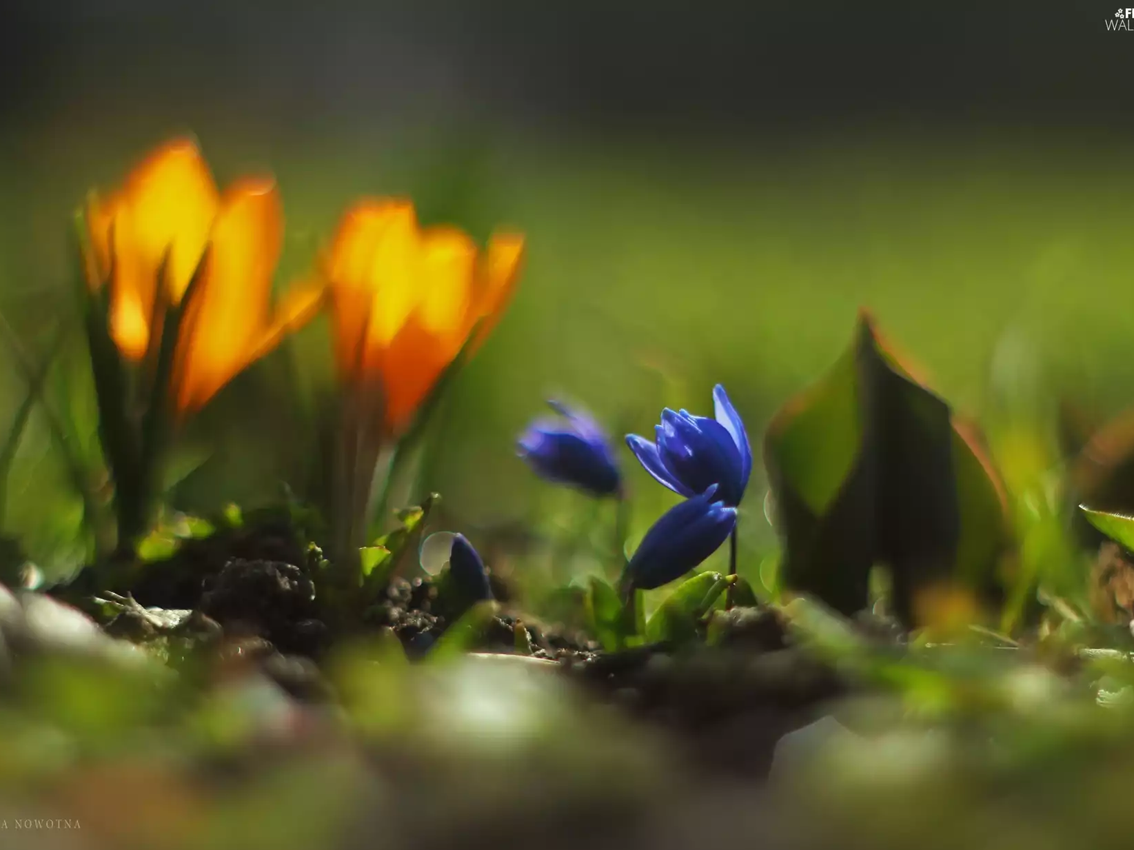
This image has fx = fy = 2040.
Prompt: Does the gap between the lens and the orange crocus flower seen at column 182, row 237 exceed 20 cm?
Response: yes

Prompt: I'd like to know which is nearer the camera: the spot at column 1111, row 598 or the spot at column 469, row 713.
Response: Of the two, the spot at column 1111, row 598 and the spot at column 469, row 713, the one nearest the camera is the spot at column 469, row 713.

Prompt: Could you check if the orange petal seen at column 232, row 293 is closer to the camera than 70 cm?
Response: yes

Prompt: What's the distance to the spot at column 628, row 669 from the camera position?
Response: The camera sees the spot at column 628, row 669 at a depth of 31.8 cm.

